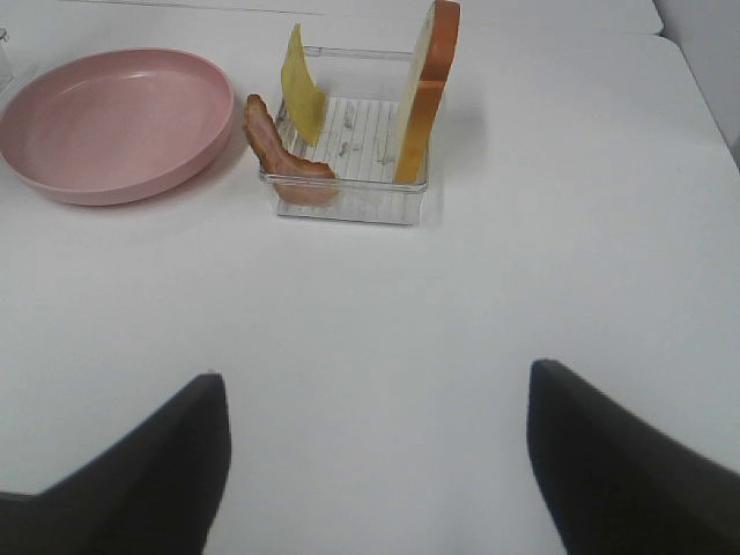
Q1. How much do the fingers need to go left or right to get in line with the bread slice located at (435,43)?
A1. right by 2.1in

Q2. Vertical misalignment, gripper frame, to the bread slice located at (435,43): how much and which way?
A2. up by 2.6in

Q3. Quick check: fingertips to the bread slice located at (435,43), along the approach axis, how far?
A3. 13.2in

